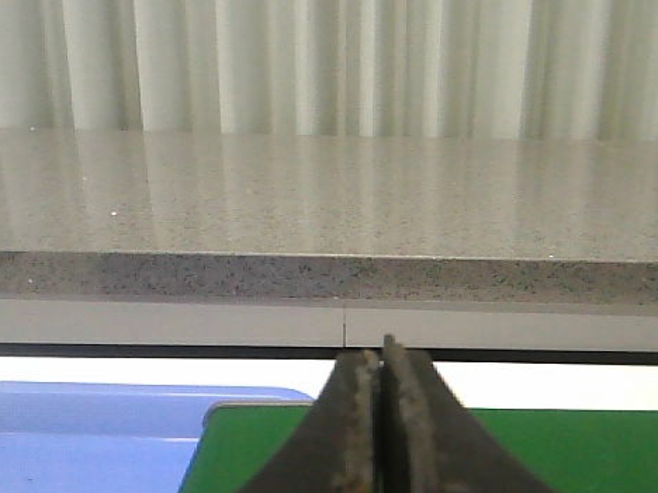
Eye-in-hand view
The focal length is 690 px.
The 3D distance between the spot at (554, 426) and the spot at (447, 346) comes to 23 centimeters.
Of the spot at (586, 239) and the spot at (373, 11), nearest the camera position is the spot at (586, 239).
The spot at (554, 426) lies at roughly 37 centimeters from the camera.
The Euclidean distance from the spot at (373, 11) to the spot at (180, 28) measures 29 centimeters.
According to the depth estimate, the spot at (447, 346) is 60 centimeters from the camera.
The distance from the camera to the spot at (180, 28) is 105 centimeters.
